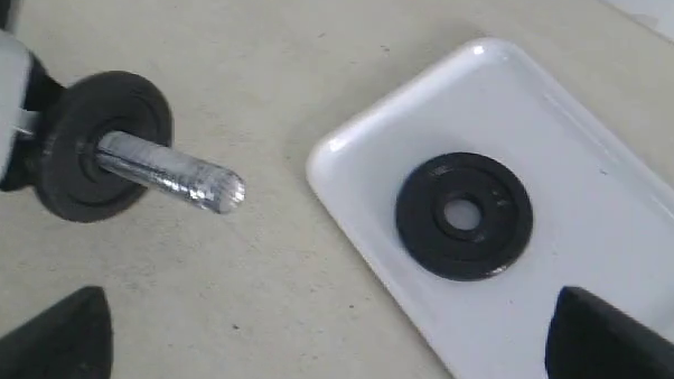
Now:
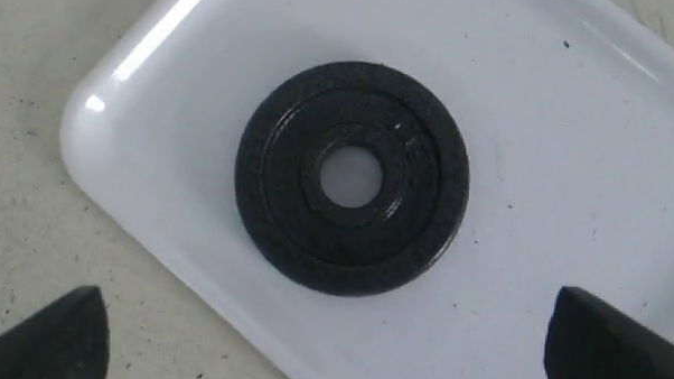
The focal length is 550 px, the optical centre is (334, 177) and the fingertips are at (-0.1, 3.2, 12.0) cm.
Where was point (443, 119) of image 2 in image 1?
[522, 194]
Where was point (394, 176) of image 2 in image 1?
[488, 218]
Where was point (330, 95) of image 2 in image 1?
[458, 169]
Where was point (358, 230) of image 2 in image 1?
[462, 241]
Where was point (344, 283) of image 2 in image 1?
[448, 268]
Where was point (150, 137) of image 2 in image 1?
[353, 172]
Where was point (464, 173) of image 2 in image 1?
[529, 226]
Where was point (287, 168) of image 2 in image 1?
[426, 200]
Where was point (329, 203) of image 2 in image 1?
[447, 224]
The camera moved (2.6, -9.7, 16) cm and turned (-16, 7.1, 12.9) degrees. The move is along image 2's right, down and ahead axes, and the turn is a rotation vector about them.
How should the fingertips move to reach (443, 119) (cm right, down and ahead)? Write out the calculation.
Match in image 1: (522, 194)
Lens distortion: small
With the camera's turn undone = (522, 194) rotated by (16, -7.1, -12.9) degrees = (436, 5)
Shift in y = 5 - 119 = -114 px
Pixels from centre = 5 - 177 = -172 px
Depth = (focal length * move down - pixels from centre * move ahead) / shift = (550 * (-9.7) - (-172) * 16) / (-114) = (-5335 - (-2752)) / (-114) = -2583 / (-114) = 22.7 cm
Right of the camera = (x - centre x) * depth / focal length = (443 - 334) * 22.7 / 550 = 4.5 cm
Down from the camera = (y - centre y) * depth / focal length = (119 - 177) * 22.7 / 550 = -2.4 cm
Offset = (right, down, depth) - fingertips = (4.5, -2.4, 22.7) - (-0.1, 3.2, 12.0) = (4.6, -5.6, 10.7) cm
Between the fingers? no
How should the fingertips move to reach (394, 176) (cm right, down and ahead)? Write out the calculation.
Match in image 1: (488, 218)
Lens distortion: small
With the camera's turn undone = (488, 218) rotated by (16, -7.1, -12.9) degrees = (408, 37)
Shift in y = 37 - 176 = -139 px
Pixels from centre = 37 - 177 = -140 px
Depth = (focal length * move down - pixels from centre * move ahead) / shift = (550 * (-9.7) - (-140) * 16) / (-139) = (-5335 - (-2240)) / (-139) = -3095 / (-139) = 22.3 cm
Right of the camera = (x - centre x) * depth / focal length = (394 - 334) * 22.3 / 550 = 2.4 cm
Down from the camera = (y - centre y) * depth / focal length = (176 - 177) * 22.3 / 550 = 0.0 cm
Offset = (right, down, depth) - fingertips = (2.4, 0.0, 22.3) - (-0.1, 3.2, 12.0) = (2.5, -3.2, 10.3) cm
Between the fingers? no
